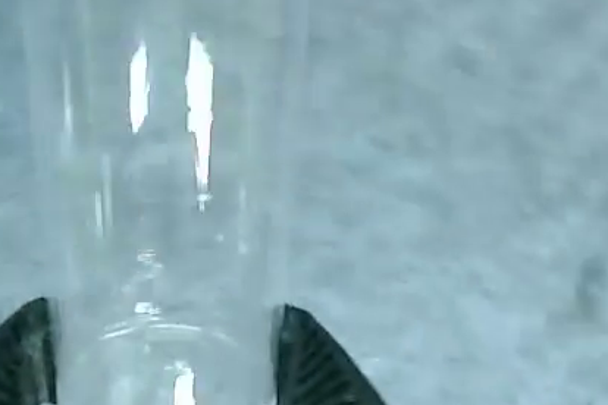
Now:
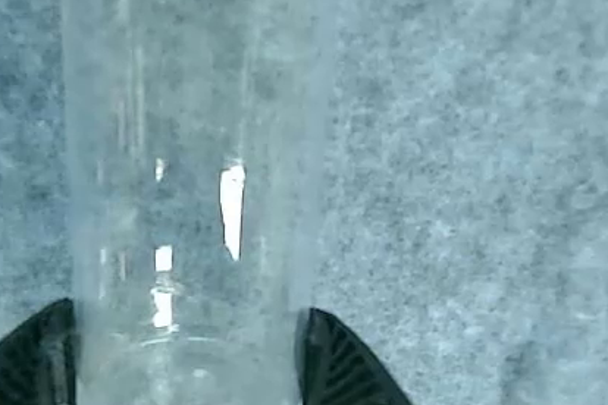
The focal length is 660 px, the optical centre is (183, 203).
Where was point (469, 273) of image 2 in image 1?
[562, 199]
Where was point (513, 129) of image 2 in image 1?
[594, 105]
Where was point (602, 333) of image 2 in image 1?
out of view
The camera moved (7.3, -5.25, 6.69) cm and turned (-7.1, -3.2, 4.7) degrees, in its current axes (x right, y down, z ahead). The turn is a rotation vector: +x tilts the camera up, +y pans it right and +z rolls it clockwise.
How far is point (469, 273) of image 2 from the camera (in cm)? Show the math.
Same point in image 1: (562, 199)
Lens distortion: small
Without the rotation = (562, 199) rotated by (7.1, 3.2, -4.7) degrees = (612, 81)
Shift in y = 81 − 273 = -192 px
Pixels from centre = 81 − 203 = -122 px
Depth = (focal length × move down − pixels from centre × move ahead) ÷ shift = (660 × (-5.25) − (-122) × 6.69) ÷ (-192) = (-3465 − (-816.18)) ÷ (-192) = -2648.82 ÷ (-192) = 13.8 cm
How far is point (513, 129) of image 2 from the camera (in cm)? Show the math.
Same point in image 1: (594, 105)
Lens distortion: small
Without the rotation = (594, 105) rotated by (7.1, 3.2, -4.7) degrees = (647, -24)
Shift in y = -24 − 129 = -153 px
Pixels from centre = -24 − 203 = -227 px
Depth = (focal length × move down − pixels from centre × move ahead) ÷ shift = (660 × (-5.25) − (-227) × 6.69) ÷ (-153) = (-3465 − (-1518.63)) ÷ (-153) = -1946.37 ÷ (-153) = 12.7 cm
